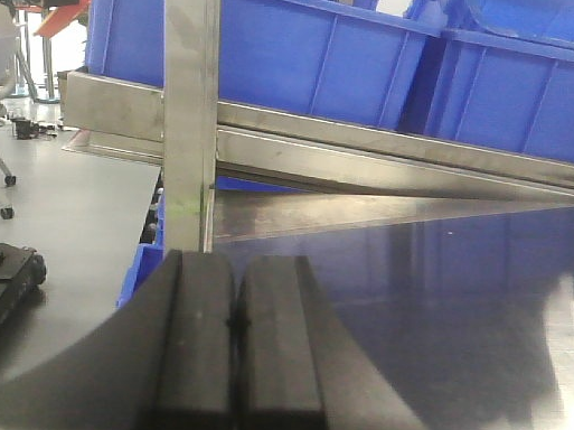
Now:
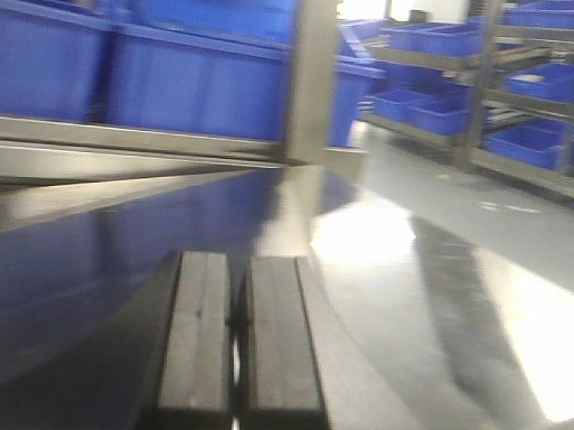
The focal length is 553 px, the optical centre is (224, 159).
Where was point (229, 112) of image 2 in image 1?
[564, 133]
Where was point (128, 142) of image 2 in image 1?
[445, 157]
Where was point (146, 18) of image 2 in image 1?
[480, 23]
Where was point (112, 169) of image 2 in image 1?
[429, 184]
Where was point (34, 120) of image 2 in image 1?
[353, 126]
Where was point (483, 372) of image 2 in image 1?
out of view
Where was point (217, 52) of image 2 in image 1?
[560, 62]
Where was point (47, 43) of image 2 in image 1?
[372, 48]
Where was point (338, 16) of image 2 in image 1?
out of view
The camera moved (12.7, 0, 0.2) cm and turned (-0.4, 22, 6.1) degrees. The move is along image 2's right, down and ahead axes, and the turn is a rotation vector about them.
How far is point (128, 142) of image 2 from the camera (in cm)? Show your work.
Same point in image 1: (445, 157)
Lens distortion: small
Corrected for the turn = (445, 157) rotated by (0.4, -22, -6.1) degrees = (221, 142)
Shift in x = 221 - 128 = 93 px
Pixels from centre = 221 - 224 = -3 px
Depth = (focal length × move right - pixels from centre × move ahead) / shift = (553 × 12.7 - (-3) × 0.2) / 93 = (7023.1 - (-0.6)) / 93 = 7023.7 / 93 = 75.5 cm
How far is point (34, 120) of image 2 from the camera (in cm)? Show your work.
Same point in image 1: (353, 126)
Lens distortion: small
Corrected for the turn = (353, 126) rotated by (0.4, -22, -6.1) degrees = (134, 121)
Shift in x = 134 - 34 = 100 px
Pixels from centre = 134 - 224 = -90 px
Depth = (focal length × move right - pixels from centre × move ahead) / shift = (553 × 12.7 - (-90) × 0.2) / 100 = (7023.1 - (-18)) / 100 = 7041.1 / 100 = 70.4 cm
